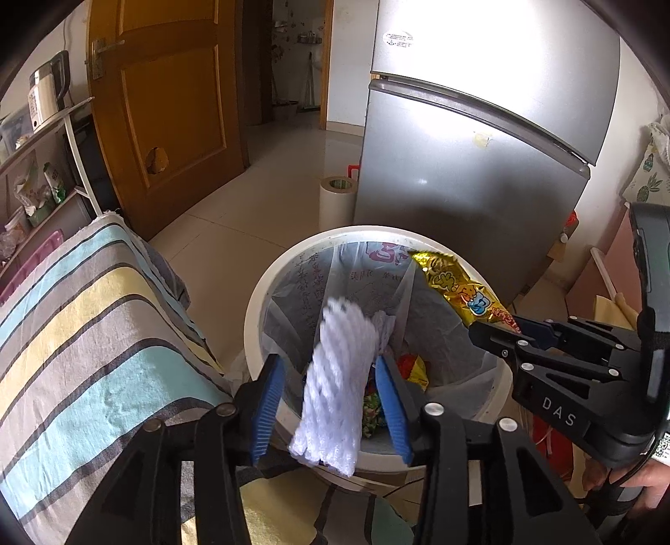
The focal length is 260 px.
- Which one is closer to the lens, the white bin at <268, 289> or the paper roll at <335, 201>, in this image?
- the white bin
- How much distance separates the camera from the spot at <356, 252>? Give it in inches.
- about 11.4 inches
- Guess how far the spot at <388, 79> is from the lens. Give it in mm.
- about 363 millimeters
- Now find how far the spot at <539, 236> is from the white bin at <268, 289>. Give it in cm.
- about 53.7 centimeters
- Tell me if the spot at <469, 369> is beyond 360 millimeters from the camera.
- no
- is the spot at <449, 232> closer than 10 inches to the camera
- no
